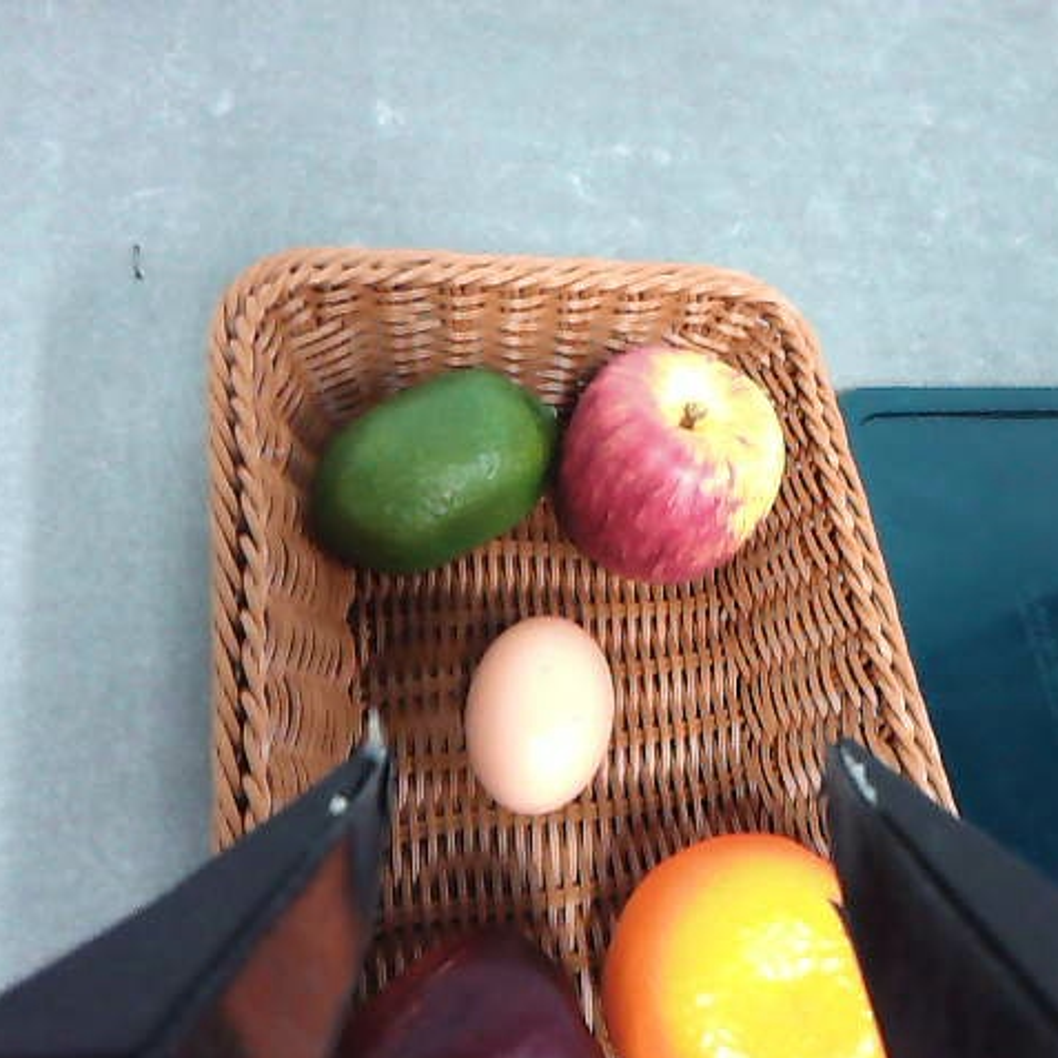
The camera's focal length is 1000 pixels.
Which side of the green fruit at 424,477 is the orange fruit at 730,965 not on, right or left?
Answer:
left
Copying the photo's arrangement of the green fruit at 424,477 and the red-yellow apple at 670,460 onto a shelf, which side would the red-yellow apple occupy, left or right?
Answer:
right
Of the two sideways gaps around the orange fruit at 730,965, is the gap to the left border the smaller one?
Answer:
no
